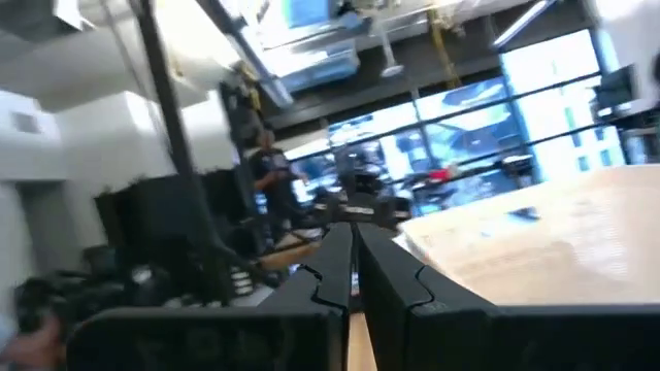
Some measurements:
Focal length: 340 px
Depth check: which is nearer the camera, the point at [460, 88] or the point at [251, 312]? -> point at [251, 312]
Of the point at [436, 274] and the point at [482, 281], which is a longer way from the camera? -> point at [482, 281]
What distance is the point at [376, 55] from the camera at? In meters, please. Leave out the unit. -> 4.82
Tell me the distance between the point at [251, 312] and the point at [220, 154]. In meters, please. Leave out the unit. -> 4.51
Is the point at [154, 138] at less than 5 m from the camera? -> Yes
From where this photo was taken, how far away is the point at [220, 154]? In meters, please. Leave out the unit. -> 4.30
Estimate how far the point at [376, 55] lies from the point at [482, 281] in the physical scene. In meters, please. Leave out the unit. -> 4.83
